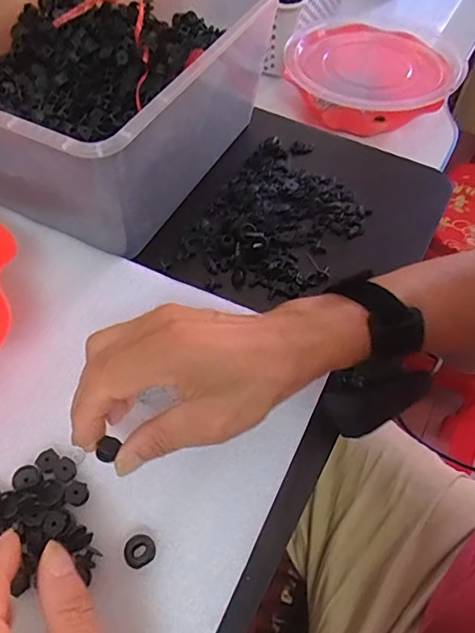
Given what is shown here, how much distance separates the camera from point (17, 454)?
33.0 cm

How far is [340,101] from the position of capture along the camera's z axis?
24.35 inches

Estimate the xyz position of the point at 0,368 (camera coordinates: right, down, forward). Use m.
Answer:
(-0.176, 0.038, 0.367)

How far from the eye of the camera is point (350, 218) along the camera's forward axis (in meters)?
0.466

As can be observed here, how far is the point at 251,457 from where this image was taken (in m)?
0.328

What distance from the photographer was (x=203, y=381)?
0.832 feet

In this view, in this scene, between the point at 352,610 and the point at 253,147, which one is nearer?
the point at 352,610

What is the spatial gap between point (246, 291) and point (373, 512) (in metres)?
0.227

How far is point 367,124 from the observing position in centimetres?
67.4

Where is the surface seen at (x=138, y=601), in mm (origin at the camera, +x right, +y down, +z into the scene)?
(-56, 160, 282)

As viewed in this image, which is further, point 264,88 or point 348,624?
point 264,88

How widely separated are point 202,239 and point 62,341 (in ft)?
0.496

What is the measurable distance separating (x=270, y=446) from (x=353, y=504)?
0.175m

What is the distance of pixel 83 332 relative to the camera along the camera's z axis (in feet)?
1.269

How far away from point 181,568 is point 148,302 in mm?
193

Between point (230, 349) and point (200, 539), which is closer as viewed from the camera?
point (230, 349)

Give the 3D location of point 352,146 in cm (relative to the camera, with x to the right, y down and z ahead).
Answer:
(12.3, -18.3, 53.1)

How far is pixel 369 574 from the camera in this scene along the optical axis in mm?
421

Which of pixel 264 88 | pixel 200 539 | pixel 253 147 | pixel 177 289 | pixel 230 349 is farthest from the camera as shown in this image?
pixel 264 88

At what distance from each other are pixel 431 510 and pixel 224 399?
0.286 metres

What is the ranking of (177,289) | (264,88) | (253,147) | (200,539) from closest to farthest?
1. (200,539)
2. (177,289)
3. (253,147)
4. (264,88)

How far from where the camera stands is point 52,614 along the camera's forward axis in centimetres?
21.4

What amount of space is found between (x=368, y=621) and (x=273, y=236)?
324mm
